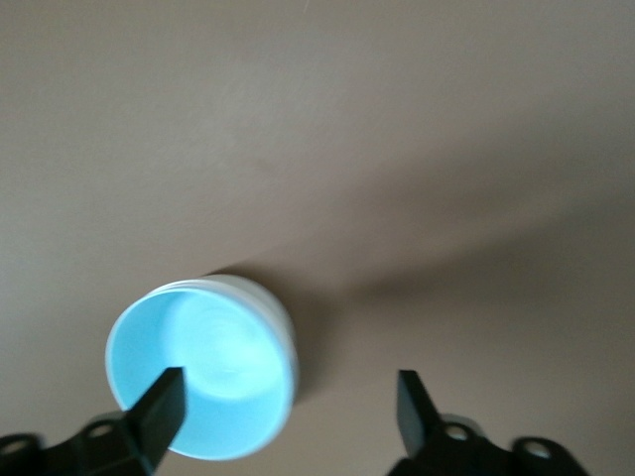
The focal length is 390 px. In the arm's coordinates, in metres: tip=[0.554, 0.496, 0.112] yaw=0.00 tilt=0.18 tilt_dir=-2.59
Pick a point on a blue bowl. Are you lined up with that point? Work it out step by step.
Blue bowl: at (219, 326)
Spot straight below the gripper: (328, 287)
Gap right in the image ≈ -0.079 m
Gap up in the image ≈ -0.028 m
Image right, in the arm's axes = (cos(yaw), sin(yaw)) = (cos(0.00), sin(0.00)) = (1.000, 0.000)
Image up, in the arm's axes = (-sin(yaw), cos(yaw)) = (0.000, 1.000)
Move = gap right * image right + gap up * image up = -0.079 * (1.000, 0.000) + (-0.028) * (0.000, 1.000) = (-0.079, -0.028) m
Target = tip + move = (0.554, 0.496) + (-0.079, -0.028) = (0.475, 0.468) m
Length of the move = sqrt((-0.079)^2 + (-0.028)^2) = 0.084 m
Lined up (within 0.02 m)? 0.084 >= 0.02, so no
